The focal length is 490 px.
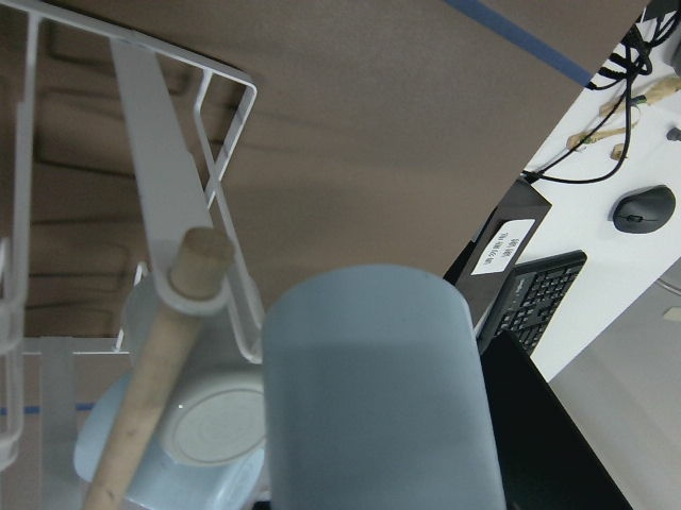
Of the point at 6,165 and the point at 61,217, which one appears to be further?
the point at 61,217

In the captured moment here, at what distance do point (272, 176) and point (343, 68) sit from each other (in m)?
0.083

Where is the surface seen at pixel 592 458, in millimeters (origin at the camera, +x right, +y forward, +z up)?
(227, 444, -186)

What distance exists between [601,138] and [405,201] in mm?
341

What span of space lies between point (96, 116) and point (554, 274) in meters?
0.675

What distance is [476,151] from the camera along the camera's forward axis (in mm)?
383

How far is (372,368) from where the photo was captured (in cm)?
11.0

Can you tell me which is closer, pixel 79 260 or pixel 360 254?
pixel 79 260

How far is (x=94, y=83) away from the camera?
24.7cm

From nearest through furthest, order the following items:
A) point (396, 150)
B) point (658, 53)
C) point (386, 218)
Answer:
point (396, 150), point (386, 218), point (658, 53)

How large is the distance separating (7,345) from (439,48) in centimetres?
27.8

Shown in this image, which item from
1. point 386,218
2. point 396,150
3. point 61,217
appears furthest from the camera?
point 386,218

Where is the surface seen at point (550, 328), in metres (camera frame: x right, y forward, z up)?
(0.388, 0.914, -0.141)

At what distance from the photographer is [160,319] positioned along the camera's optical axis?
132 millimetres

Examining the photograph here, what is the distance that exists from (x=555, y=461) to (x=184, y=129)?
447 millimetres

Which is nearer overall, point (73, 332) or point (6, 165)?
point (6, 165)

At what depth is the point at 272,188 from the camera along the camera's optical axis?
334 millimetres

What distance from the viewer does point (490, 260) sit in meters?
0.564

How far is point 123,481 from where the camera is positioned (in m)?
0.178

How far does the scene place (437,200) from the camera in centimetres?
40.5

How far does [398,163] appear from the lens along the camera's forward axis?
36.2 centimetres

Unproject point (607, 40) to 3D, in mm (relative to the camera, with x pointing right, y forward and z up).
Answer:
(193, 356, 155)

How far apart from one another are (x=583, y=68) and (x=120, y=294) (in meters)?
0.375
